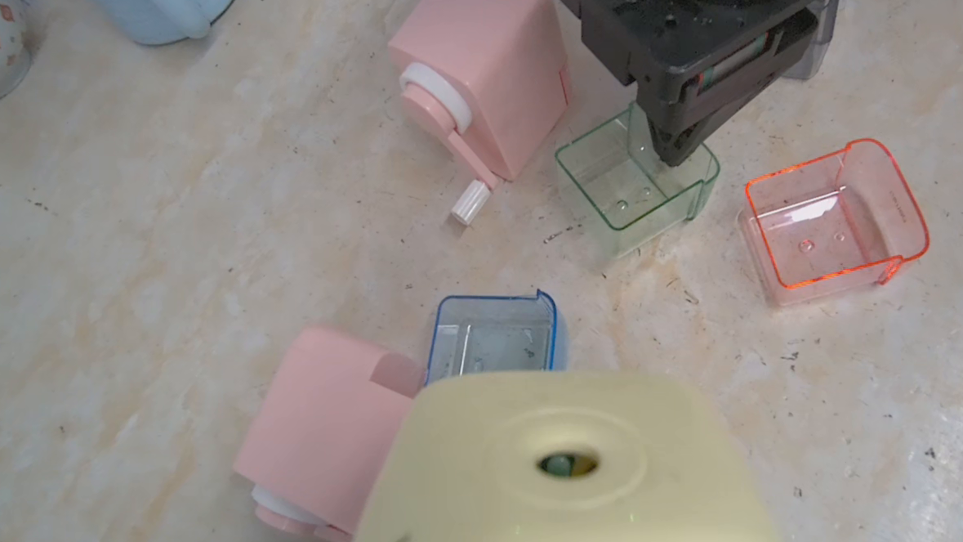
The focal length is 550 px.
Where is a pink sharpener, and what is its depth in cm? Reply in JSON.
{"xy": [478, 51], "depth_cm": 22.6}
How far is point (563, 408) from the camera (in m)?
0.08
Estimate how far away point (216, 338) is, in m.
0.28
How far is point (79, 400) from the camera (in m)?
0.29
